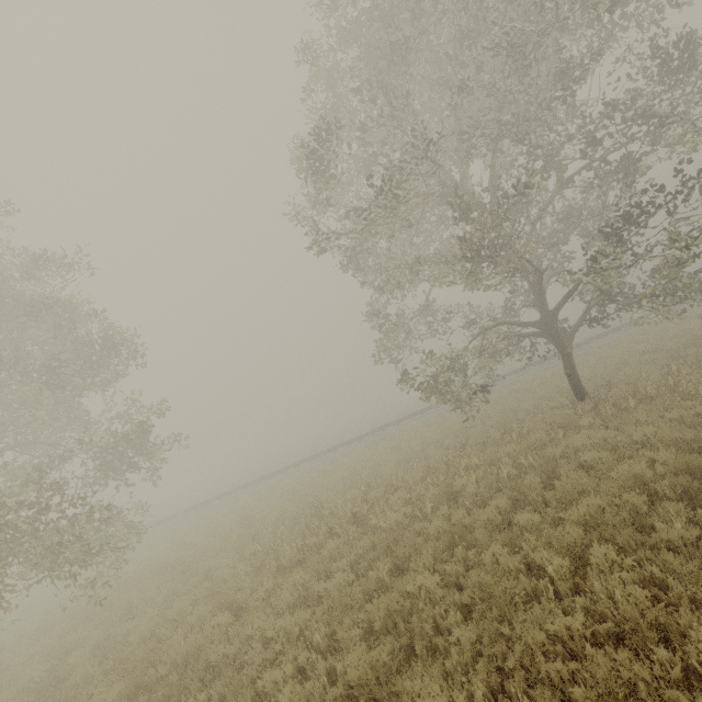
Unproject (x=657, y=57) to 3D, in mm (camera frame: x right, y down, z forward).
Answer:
(7834, -7497, 8969)

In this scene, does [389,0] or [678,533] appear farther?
[389,0]

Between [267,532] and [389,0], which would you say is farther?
[267,532]

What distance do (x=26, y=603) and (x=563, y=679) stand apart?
2901 centimetres

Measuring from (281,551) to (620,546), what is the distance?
27.1 ft

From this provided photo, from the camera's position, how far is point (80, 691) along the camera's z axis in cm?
773

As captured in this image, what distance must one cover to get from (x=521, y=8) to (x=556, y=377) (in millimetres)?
16080

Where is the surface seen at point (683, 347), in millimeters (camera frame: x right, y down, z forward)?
(13952, -161, 14711)

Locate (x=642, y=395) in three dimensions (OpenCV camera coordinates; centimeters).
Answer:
(907, 138, 1094)

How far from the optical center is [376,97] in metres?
11.1

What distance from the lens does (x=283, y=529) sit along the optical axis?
1254cm

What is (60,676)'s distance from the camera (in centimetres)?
827

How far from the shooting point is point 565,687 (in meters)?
3.78

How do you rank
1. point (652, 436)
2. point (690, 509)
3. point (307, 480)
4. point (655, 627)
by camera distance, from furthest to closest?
point (307, 480) → point (652, 436) → point (690, 509) → point (655, 627)

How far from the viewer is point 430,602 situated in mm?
5797

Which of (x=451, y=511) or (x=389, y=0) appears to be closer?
(x=451, y=511)

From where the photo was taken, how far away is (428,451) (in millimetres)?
15797

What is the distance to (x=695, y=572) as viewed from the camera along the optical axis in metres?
4.29

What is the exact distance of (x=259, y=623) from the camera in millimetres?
6801

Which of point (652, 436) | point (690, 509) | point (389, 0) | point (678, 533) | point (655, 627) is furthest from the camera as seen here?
point (389, 0)
